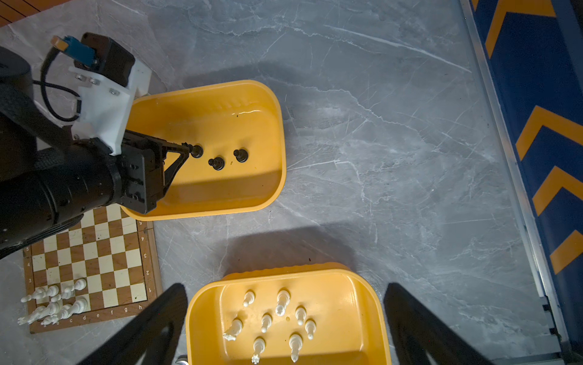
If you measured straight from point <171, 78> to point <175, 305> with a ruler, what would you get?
approximately 38.2 centimeters
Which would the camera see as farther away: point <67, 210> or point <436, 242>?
point <436, 242>
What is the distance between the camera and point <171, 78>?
approximately 36.3 centimeters
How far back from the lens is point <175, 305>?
approximately 8.7 centimeters
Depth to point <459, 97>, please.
approximately 30.2 centimeters
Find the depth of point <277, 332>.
approximately 30.8 centimeters
